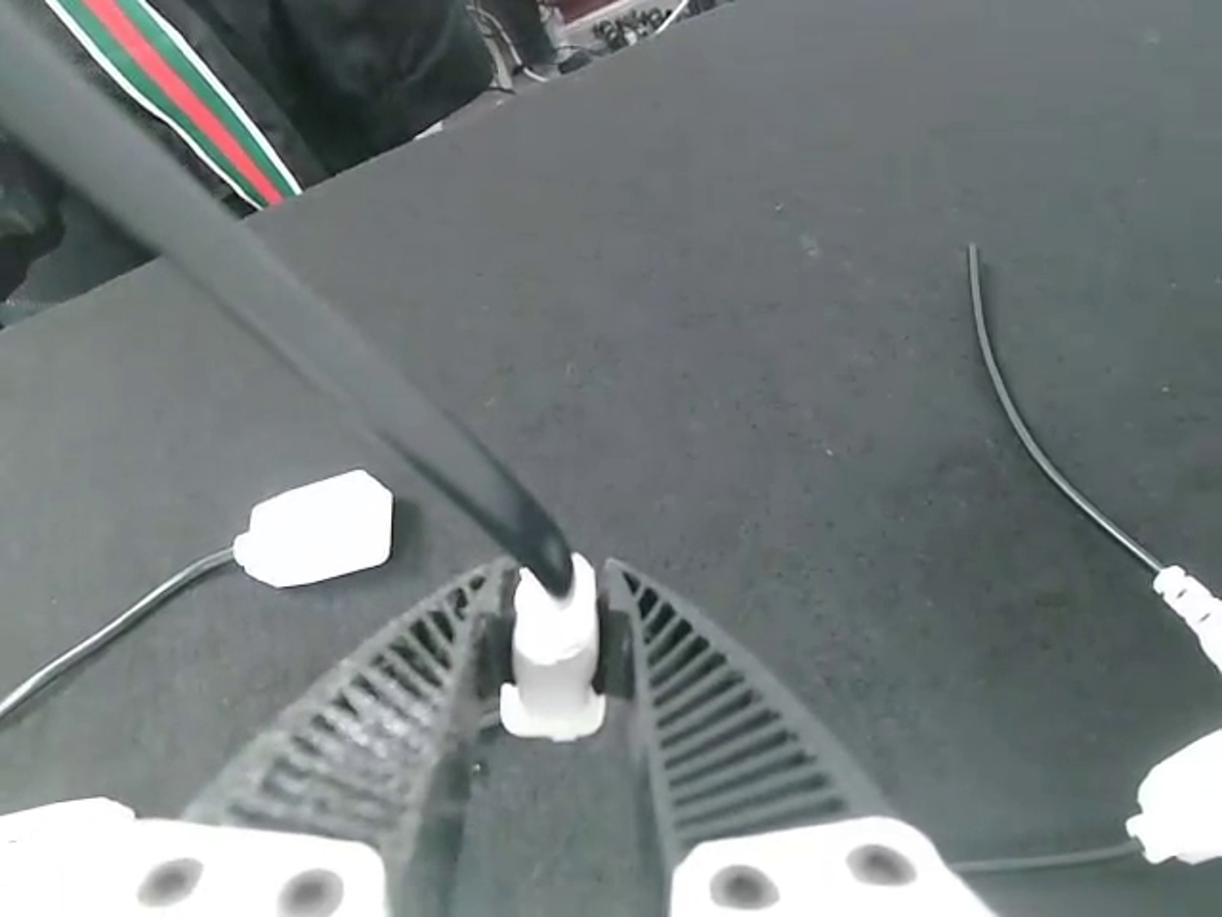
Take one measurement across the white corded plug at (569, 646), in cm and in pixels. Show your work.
Physical size ≈ 1.2 cm
Endpoints: (512, 646), (600, 646)
Size in the image = 600 − 512 = 88 px
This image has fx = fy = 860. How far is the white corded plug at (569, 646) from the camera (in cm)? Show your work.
Distance from the camera = focal length × physical size / size in the image = 860 × 1.2 / 88 = 11.7 cm
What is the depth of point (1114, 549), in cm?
23.7
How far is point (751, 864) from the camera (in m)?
0.076
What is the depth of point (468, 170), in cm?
38.4
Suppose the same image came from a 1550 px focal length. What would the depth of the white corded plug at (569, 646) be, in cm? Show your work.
Distance from the camera = focal length × physical size / size in the image = 1550 × 1.2 / 88 = 21.1 cm
